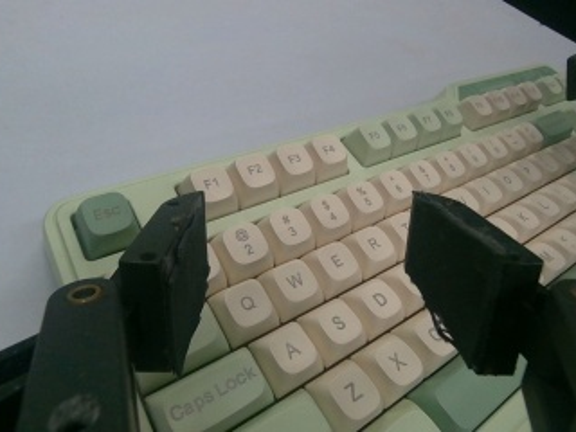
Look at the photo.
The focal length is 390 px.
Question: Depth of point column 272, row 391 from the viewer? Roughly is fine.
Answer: About 11 cm.

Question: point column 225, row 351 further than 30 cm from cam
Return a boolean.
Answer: False

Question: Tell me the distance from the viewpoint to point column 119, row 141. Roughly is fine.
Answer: About 20 cm.

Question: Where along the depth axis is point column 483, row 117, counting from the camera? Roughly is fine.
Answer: About 22 cm.

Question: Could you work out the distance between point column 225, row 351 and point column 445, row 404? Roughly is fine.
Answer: About 7 cm.

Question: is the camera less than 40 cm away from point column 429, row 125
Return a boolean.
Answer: True

